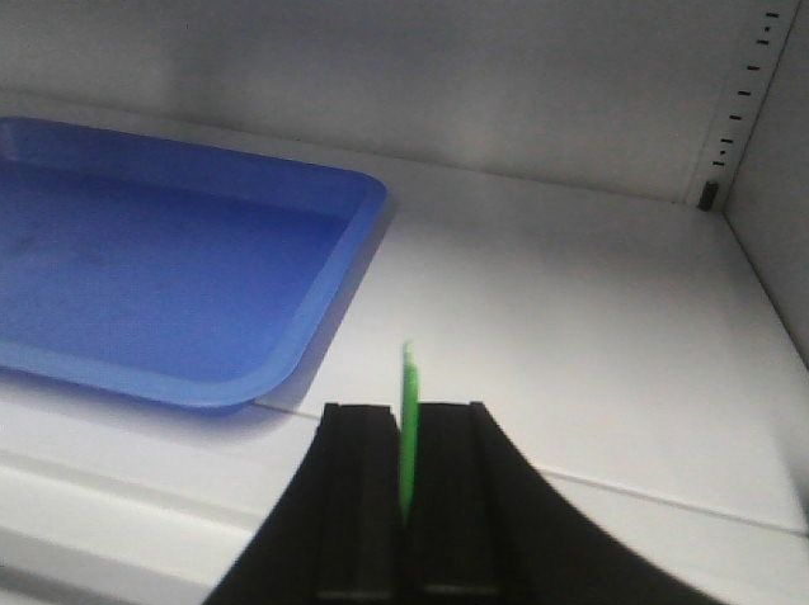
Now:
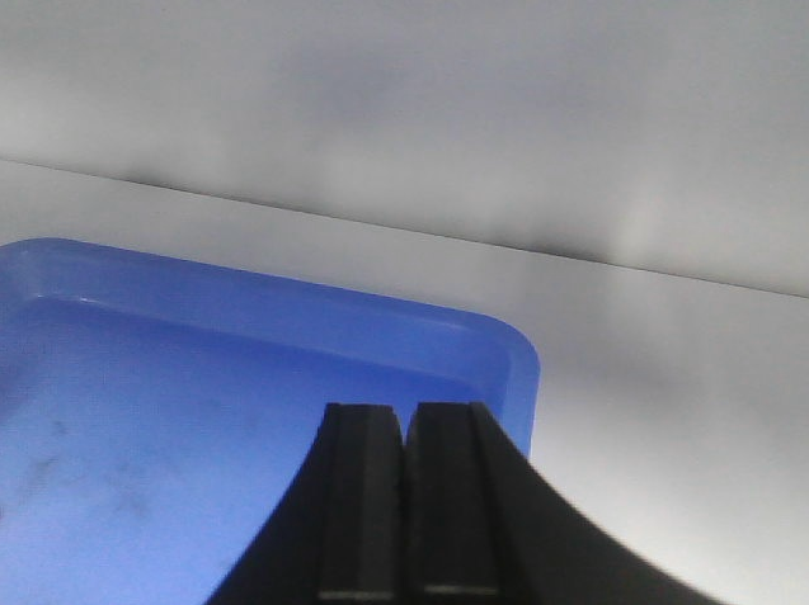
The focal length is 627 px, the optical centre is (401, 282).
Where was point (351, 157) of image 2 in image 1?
[266, 82]
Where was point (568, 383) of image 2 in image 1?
[412, 224]
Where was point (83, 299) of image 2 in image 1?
[47, 161]
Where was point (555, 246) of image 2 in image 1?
[422, 157]
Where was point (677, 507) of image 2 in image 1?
[469, 279]
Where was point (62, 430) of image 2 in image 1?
[37, 225]
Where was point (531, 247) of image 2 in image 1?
[405, 158]
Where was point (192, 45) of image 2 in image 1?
out of view
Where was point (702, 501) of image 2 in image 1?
[486, 277]
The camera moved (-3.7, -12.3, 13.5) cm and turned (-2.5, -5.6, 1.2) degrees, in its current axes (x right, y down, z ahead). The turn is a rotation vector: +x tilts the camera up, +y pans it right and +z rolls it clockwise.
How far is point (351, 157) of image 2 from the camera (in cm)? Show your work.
In image 1: (266, 82)
Lens distortion: small
With the camera's turn undone = (266, 82) rotated by (2.5, 5.6, -1.2) degrees = (323, 57)
Parallax in y = 57 - 157 = -100 px
Pixels from centre = 57 - 282 = -225 px
Depth = (focal length * move down - pixels from centre * move ahead) / parallax = (627 * (-12.3) - (-225) * 13.5) / (-100) = (-7712.1 - (-3037.5)) / (-100) = -4674.6 / (-100) = 46.7 cm
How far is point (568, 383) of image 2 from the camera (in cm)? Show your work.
In image 1: (412, 224)
Lens distortion: small
With the camera's turn undone = (412, 224) rotated by (2.5, 5.6, -1.2) degrees = (472, 195)
Parallax in y = 195 - 383 = -188 px
Pixels from centre = 195 - 282 = -87 px
Depth = (focal length * move down - pixels from centre * move ahead) / parallax = (627 * (-12.3) - (-87) * 13.5) / (-188) = (-7712.1 - (-1174.5)) / (-188) = -6537.6 / (-188) = 34.8 cm
